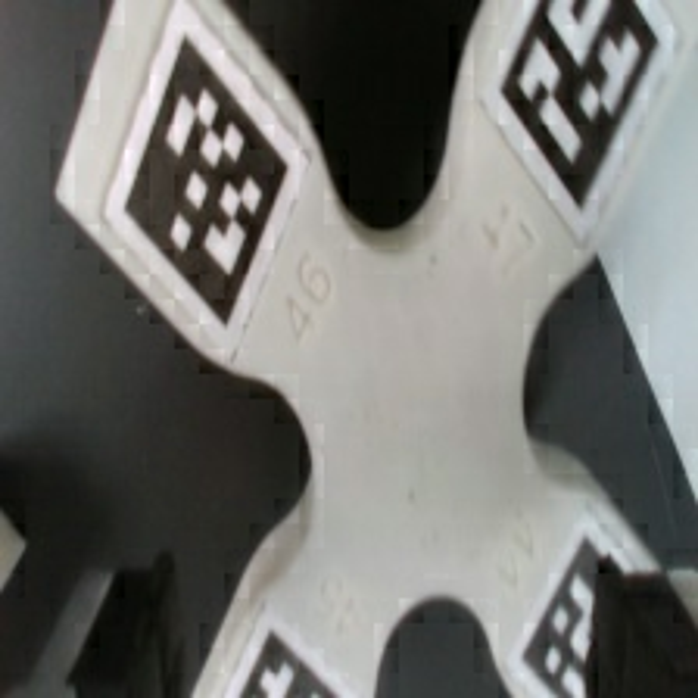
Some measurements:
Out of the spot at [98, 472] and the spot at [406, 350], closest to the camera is the spot at [406, 350].
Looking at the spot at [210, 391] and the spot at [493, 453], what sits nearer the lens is the spot at [493, 453].
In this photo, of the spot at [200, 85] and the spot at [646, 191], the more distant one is the spot at [646, 191].
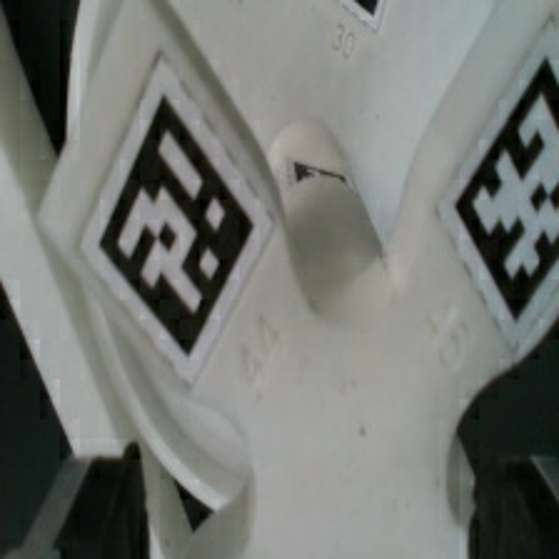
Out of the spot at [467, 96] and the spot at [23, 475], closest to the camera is the spot at [467, 96].
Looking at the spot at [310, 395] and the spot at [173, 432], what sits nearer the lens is the spot at [310, 395].
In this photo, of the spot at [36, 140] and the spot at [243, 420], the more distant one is the spot at [36, 140].
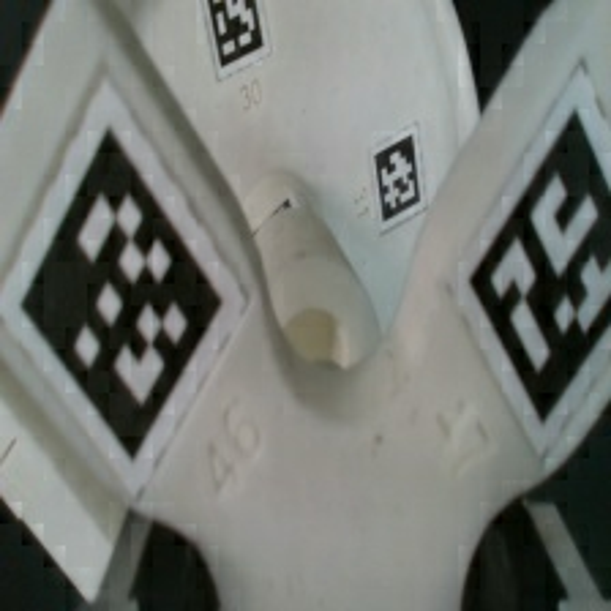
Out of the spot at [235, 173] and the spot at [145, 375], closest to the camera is the spot at [145, 375].
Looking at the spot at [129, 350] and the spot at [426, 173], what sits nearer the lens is the spot at [129, 350].
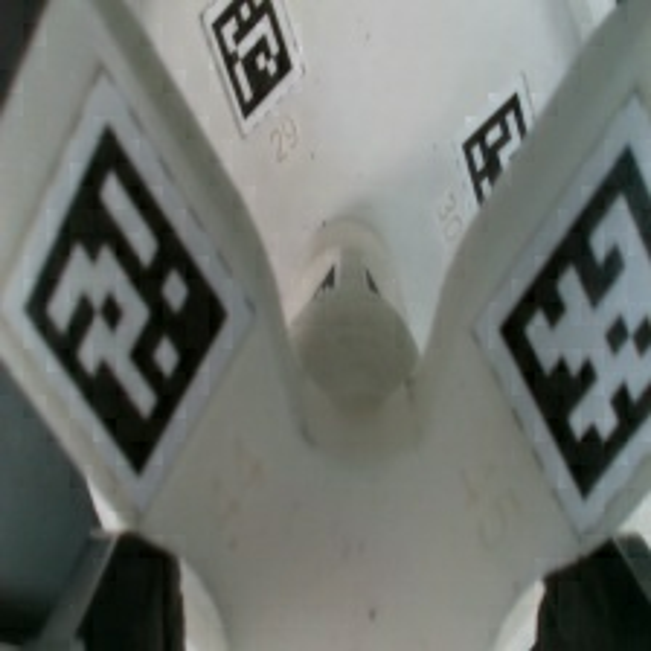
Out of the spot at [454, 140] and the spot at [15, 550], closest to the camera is the spot at [454, 140].
